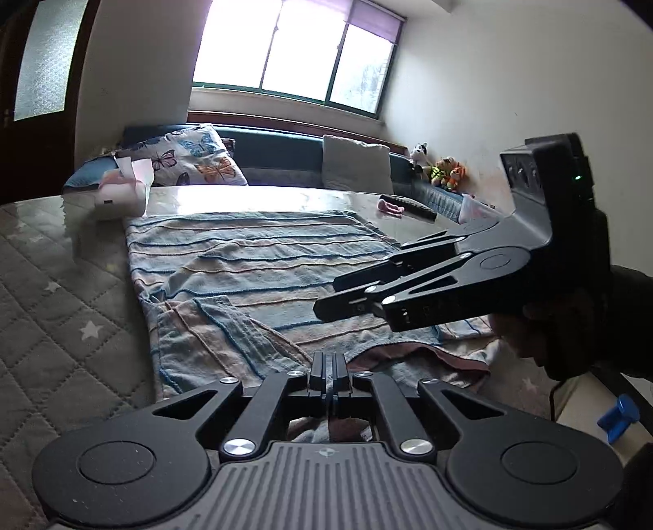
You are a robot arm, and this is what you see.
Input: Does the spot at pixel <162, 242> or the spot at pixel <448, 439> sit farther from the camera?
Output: spot at pixel <162, 242>
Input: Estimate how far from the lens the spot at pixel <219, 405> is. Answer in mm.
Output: 80
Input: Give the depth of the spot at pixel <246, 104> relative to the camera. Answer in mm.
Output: 2243
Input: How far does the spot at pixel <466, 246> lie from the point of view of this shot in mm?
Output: 190
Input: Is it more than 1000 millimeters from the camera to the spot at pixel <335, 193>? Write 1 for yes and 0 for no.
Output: 0
